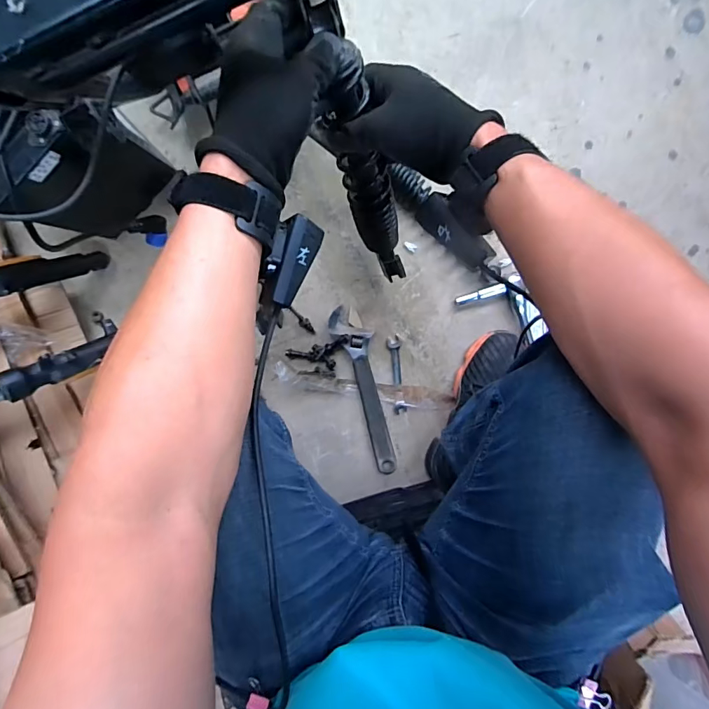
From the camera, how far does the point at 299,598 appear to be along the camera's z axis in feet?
1.167

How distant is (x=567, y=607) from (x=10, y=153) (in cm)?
68.2

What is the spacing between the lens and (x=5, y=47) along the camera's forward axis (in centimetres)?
22.0

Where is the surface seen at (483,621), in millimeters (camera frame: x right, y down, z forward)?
(116, 240, 382)

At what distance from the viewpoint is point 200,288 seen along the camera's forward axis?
24.0 centimetres

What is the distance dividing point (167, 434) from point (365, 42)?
2.335ft

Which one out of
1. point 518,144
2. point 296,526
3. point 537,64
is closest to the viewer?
point 518,144

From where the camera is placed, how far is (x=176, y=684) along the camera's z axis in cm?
17.4

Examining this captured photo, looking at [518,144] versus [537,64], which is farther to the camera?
[537,64]

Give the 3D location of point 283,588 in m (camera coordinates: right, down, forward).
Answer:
(-0.056, 0.185, 0.336)

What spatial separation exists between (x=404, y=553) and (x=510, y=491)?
190 mm

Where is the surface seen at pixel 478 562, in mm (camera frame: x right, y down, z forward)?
(110, 184, 376)

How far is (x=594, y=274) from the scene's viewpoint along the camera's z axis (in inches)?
9.00

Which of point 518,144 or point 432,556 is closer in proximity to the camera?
point 518,144

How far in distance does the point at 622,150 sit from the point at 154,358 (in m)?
0.770

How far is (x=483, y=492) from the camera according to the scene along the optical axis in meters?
0.360

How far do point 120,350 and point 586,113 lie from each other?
76.1 cm

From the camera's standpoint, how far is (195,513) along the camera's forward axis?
217 mm

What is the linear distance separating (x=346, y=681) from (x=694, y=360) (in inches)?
11.35

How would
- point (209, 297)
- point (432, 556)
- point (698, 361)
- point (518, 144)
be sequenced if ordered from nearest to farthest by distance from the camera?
point (698, 361) < point (209, 297) < point (518, 144) < point (432, 556)

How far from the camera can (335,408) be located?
0.737m

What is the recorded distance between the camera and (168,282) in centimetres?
24.0
